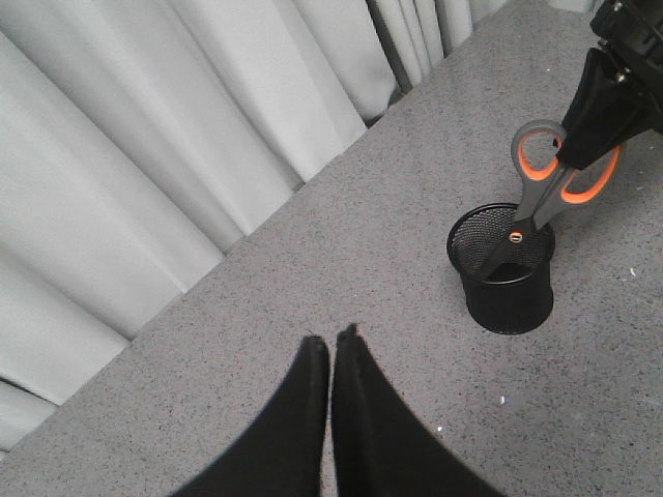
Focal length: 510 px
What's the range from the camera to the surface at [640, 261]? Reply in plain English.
Somewhere near 0.494 m.
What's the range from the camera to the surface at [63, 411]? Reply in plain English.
Somewhere near 0.606 m.
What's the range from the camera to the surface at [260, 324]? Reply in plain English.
Somewhere near 0.596 m.
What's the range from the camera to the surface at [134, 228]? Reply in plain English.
Somewhere near 0.560 m.
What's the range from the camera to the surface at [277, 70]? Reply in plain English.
Somewhere near 0.606 m.
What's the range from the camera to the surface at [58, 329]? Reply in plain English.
Somewhere near 0.568 m.
